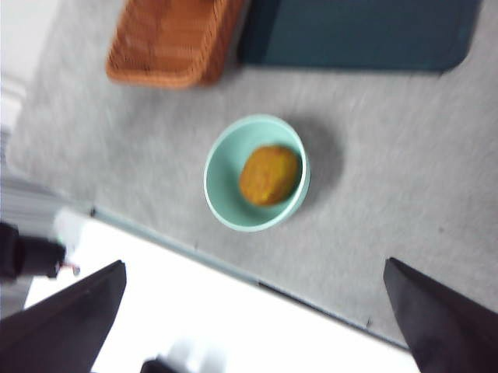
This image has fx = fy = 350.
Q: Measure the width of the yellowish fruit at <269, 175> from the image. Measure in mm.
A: 58 mm or so.
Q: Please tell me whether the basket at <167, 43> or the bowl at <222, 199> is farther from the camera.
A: The basket is farther.
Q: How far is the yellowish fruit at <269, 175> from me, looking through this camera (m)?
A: That's 0.36 m.
